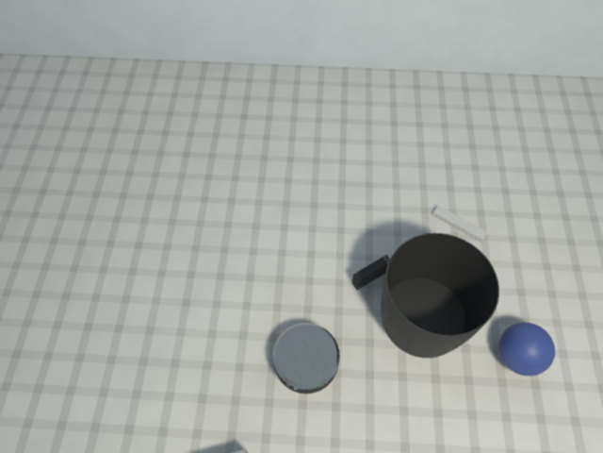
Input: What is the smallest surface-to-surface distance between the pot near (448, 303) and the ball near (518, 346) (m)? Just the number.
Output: 0.03
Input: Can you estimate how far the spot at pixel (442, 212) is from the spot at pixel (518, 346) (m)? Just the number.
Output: 0.23
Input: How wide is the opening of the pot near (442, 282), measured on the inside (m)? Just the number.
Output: 0.13
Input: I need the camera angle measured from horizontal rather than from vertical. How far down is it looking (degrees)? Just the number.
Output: 60
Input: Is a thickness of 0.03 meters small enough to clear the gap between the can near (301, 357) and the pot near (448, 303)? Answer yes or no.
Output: yes
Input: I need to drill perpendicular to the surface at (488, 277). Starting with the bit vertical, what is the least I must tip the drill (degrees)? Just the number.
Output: 89
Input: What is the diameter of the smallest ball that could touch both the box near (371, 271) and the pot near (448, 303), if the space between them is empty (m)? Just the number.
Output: 0.02
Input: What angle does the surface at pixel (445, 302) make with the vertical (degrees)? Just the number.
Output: 90
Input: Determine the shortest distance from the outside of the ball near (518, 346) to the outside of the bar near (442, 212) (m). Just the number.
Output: 0.14
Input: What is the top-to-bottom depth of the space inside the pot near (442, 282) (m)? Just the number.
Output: 0.11
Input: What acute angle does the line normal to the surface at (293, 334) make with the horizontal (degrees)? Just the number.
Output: 89
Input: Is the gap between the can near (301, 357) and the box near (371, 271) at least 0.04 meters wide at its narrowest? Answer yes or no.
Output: yes
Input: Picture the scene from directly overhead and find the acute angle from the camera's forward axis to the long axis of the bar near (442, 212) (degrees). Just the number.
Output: 54
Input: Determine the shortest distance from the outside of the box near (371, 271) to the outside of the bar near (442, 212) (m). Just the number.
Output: 0.11
